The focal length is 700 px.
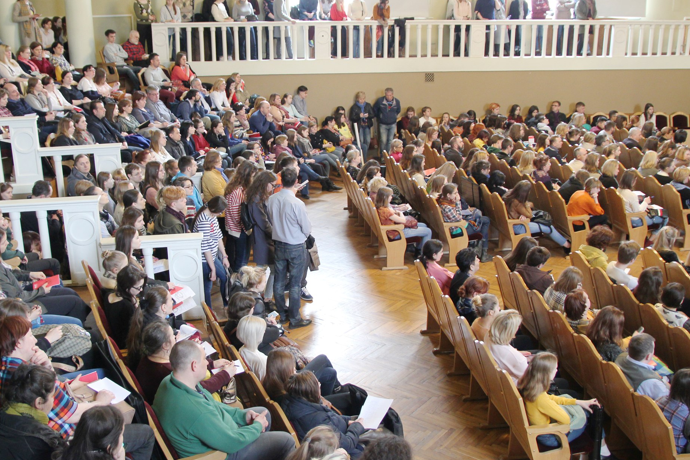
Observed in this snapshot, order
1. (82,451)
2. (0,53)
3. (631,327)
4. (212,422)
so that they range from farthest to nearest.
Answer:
(0,53) → (631,327) → (212,422) → (82,451)

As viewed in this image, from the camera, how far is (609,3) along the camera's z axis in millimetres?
15138

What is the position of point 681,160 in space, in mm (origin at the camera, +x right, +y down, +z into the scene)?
(4182, -867, 8857)

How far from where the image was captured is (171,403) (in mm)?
3224

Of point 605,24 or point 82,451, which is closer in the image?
point 82,451

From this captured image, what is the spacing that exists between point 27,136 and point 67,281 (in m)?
1.60

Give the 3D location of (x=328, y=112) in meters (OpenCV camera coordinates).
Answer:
(-0.32, -2.19, 12.95)

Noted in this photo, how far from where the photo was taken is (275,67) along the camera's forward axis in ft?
40.8

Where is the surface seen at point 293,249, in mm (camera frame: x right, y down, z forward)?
(-412, 153, 5617)

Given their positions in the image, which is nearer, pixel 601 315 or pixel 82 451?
pixel 82 451

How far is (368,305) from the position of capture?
623cm

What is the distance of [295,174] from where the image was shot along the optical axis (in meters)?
5.52

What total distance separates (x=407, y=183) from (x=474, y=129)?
12.3 feet

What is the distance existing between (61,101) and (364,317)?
463 centimetres

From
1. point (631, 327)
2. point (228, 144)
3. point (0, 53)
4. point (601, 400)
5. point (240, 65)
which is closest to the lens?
point (601, 400)

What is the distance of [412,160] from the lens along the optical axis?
8612 millimetres

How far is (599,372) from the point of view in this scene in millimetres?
4074

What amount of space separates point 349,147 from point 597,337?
783 centimetres

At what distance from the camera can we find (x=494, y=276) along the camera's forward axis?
7.09 metres

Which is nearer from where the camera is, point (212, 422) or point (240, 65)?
point (212, 422)

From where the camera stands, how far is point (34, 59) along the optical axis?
9.26 metres

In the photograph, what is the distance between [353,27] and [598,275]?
342 inches

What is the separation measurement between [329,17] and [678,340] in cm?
1020
